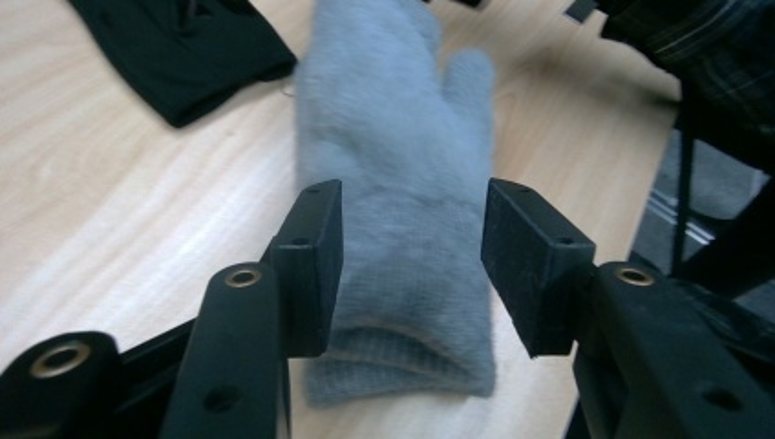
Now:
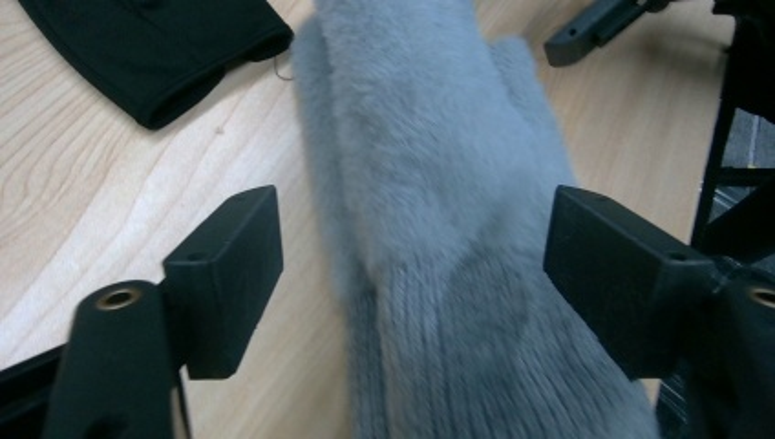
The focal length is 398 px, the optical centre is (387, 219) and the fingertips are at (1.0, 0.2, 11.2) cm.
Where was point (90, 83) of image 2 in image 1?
[134, 89]
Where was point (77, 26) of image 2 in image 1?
[129, 46]
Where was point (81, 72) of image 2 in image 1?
[128, 80]
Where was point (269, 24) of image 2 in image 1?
[278, 53]
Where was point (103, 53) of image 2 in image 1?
[146, 67]
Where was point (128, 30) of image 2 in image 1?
[167, 51]
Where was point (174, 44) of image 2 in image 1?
[201, 64]
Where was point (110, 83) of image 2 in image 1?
[149, 90]
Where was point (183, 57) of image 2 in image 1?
[208, 75]
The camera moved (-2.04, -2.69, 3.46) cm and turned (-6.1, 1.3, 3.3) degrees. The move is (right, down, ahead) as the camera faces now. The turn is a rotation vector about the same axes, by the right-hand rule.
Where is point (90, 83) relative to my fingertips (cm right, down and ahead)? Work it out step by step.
Same point in image 1: (134, 89)
Lens distortion: small
Corrected for the turn = (134, 89) rotated by (6.1, -1.3, -3.3) degrees = (102, 54)
Shift in y = 54 − 83 = -29 px
Pixels from centre = 54 − 219 = -165 px
Depth = (focal length × move down − pixels from centre × move ahead) ÷ shift = (398 × (-2.69) − (-165) × 3.46) ÷ (-29) = (-1070.62 − (-570.9)) ÷ (-29) = -499.72 ÷ (-29) = 17.2 cm
Right of the camera ≈ -13.0 cm
Down from the camera ≈ -6.0 cm
From the fingertips = (right, down, depth) − fingertips = (-13.0, -6.0, 17.2) − (1.0, 0.2, 11.2) = (-14.0, -6.2, 6.0) cm
Would closing now pinch that exact spot? no
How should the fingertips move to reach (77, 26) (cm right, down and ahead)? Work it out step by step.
Same point in image 1: (129, 46)
Lens distortion: small
Corrected for the turn = (129, 46) rotated by (6.1, -1.3, -3.3) degrees = (90, 7)
Shift in y = 7 − 26 = -19 px
Pixels from centre = 7 − 219 = -212 px
Depth = (focal length × move down − pixels from centre × move ahead) ÷ shift = (398 × (-2.69) − (-212) × 3.46) ÷ (-19) = (-1070.62 − (-733.52)) ÷ (-19) = -337.1 ÷ (-19) = 17.7 cm
Right of the camera ≈ -13.9 cm
Down from the camera ≈ -8.7 cm
From the fingertips = (right, down, depth) − fingertips = (-13.9, -8.7, 17.7) − (1.0, 0.2, 11.2) = (-14.9, -8.9, 6.5) cm
Would closing now pinch that exact spot? no
